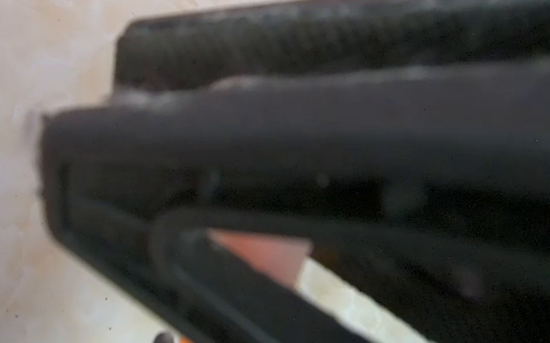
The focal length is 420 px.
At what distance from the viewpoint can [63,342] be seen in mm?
198

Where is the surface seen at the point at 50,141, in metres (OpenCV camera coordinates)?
(-0.021, -0.003, 0.037)

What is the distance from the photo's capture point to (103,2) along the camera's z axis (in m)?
0.253

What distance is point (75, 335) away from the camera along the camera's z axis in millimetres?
201

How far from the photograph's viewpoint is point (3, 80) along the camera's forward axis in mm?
211

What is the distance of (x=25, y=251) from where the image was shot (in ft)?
0.649

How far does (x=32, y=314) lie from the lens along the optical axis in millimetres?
194

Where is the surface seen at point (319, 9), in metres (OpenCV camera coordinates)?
(0.005, -0.017, 0.045)

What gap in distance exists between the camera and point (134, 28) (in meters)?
0.049

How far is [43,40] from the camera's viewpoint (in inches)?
8.97

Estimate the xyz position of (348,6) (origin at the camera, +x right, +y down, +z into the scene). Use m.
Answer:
(0.007, -0.016, 0.044)

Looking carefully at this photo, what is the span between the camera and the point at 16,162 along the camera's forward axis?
0.205m
